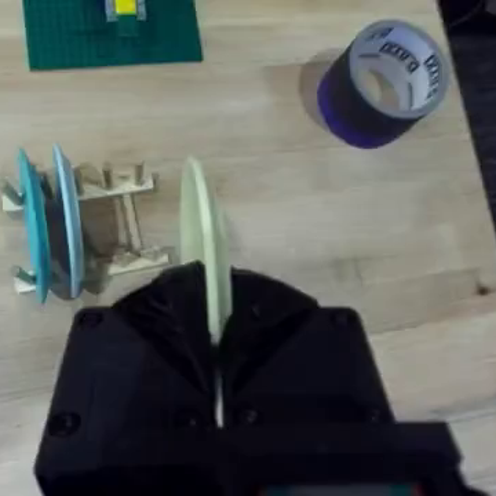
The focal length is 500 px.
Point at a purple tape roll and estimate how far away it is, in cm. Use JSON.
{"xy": [386, 80], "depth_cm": 51.3}
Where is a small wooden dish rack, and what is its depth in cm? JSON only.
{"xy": [119, 188], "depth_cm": 43.8}
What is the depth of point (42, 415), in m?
0.41
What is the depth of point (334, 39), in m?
0.52
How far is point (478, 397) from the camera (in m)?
0.48
